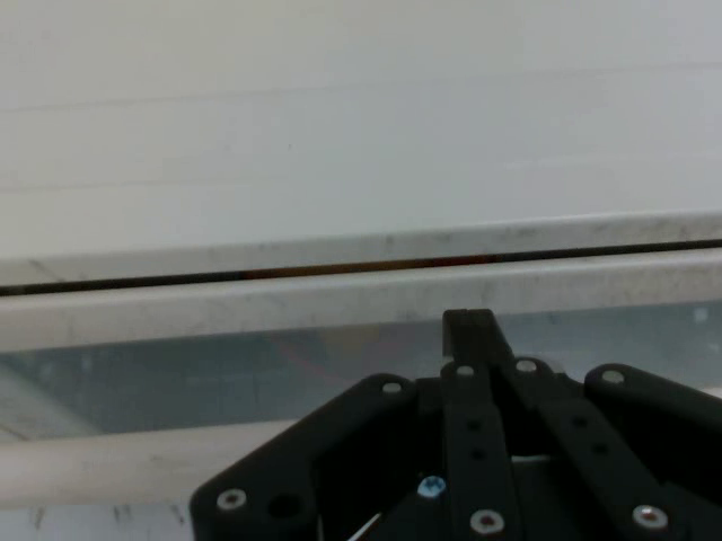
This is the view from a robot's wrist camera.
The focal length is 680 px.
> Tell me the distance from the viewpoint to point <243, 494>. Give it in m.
Estimated at 0.109 metres.
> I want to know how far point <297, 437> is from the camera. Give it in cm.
12.5 centimetres or so.
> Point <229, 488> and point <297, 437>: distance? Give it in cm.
I'd say 1.7 centimetres.
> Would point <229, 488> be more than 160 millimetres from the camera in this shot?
no
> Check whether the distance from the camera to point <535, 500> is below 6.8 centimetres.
no
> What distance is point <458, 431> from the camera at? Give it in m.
0.118 metres from the camera.
